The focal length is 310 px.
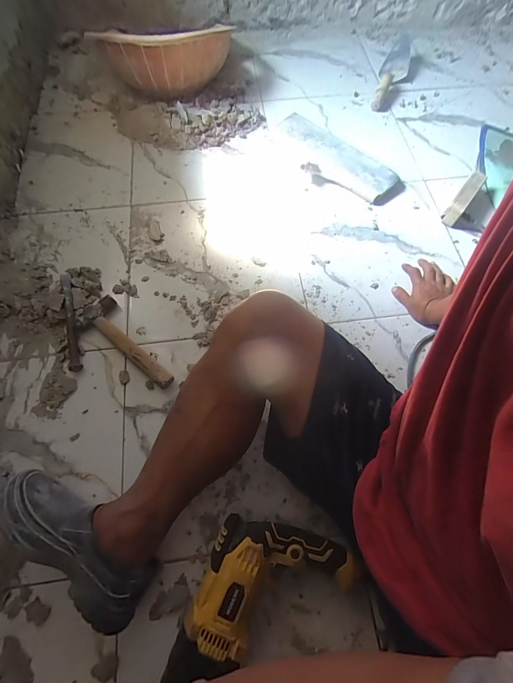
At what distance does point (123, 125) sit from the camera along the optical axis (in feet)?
2.972

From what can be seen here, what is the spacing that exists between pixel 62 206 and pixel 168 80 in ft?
1.613

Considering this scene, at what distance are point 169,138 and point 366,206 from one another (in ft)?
1.913

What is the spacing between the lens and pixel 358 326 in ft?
2.252

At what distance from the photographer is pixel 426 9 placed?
106.4 centimetres

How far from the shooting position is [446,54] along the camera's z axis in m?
1.061

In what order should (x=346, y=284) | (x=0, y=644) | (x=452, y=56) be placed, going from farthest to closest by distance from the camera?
(x=452, y=56)
(x=346, y=284)
(x=0, y=644)

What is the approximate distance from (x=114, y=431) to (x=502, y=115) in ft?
4.482

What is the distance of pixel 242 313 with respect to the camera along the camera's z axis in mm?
474

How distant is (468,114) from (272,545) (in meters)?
1.268

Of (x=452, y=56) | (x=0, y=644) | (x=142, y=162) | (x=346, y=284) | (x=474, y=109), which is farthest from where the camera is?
(x=452, y=56)

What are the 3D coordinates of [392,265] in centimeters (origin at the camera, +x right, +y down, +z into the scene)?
(32.9, -18.3, 74.9)

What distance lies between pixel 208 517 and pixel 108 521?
0.556ft

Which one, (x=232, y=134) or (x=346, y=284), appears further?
(x=232, y=134)

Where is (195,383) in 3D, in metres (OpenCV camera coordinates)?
(-0.092, 0.064, 0.469)

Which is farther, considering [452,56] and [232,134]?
[452,56]

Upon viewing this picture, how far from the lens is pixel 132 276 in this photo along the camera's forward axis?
73.0 centimetres

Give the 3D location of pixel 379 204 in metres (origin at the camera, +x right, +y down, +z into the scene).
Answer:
(0.320, -0.358, 0.810)

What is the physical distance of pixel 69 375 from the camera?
0.629 metres

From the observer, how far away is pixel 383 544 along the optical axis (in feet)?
1.183

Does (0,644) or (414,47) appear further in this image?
(414,47)

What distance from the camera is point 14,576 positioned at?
0.505 meters

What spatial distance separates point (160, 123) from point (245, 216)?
38.9cm
